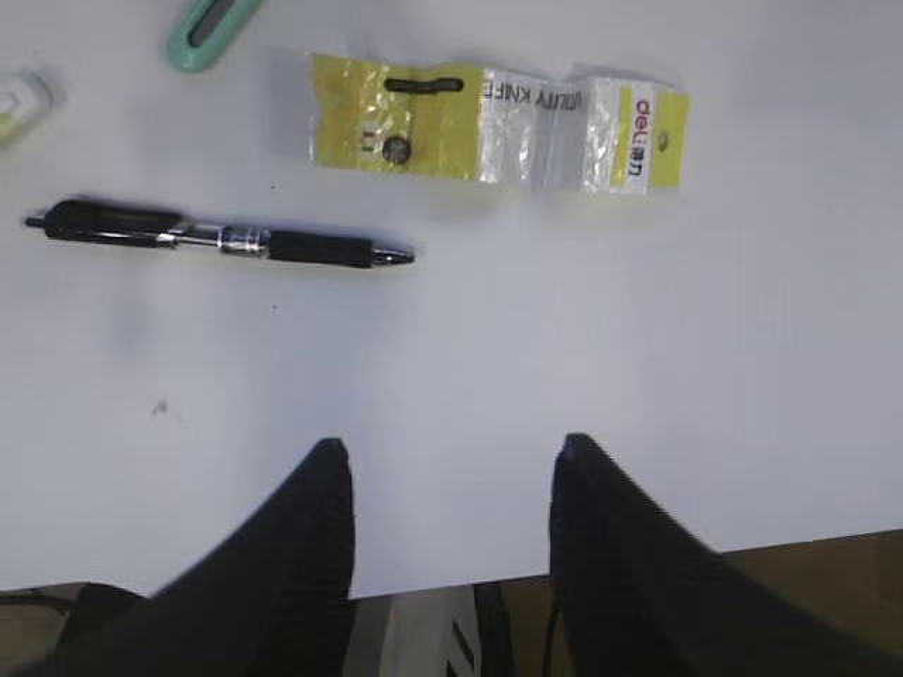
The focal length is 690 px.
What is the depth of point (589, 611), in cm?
9.6
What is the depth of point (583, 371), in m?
0.274
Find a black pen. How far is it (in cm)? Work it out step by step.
Location: (227, 237)
Edge pixels: (29, 215), (411, 251)
Apparent span = √((411 - 29)² + (251 - 215)²) = 384 px
Actual span ≈ 14.8 cm
Distance from the camera = focal length · actual span / apparent span = 690 · 14.8 / 384 = 26.6 cm
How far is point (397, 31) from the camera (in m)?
0.251
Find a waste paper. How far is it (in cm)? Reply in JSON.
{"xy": [494, 119], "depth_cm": 24.2}
